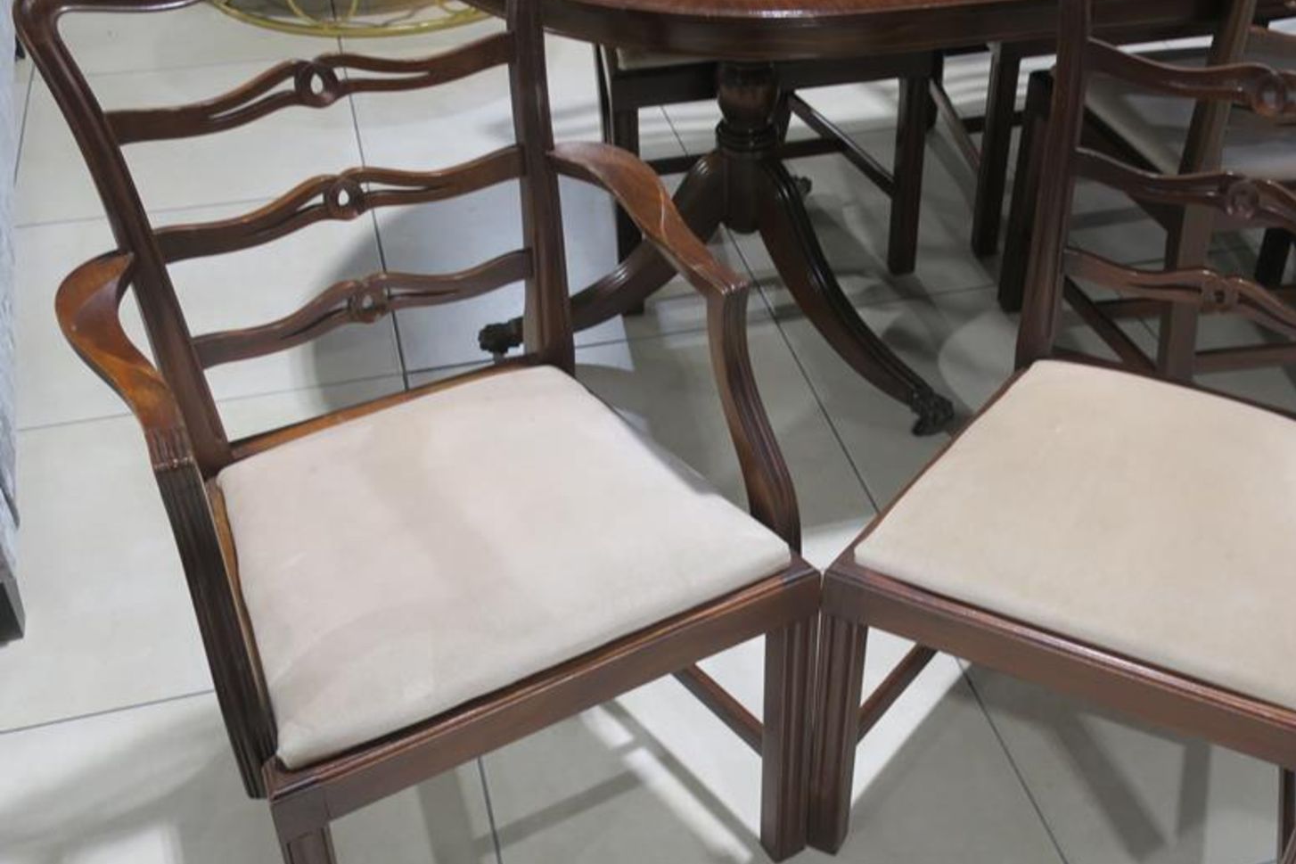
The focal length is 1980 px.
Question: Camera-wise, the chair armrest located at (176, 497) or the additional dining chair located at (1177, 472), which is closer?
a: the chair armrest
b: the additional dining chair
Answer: a

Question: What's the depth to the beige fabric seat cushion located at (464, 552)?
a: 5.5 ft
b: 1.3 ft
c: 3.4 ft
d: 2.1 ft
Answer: a

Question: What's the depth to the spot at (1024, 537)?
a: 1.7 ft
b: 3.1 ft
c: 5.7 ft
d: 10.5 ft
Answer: c

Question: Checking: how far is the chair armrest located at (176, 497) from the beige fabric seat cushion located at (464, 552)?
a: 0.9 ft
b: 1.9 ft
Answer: a

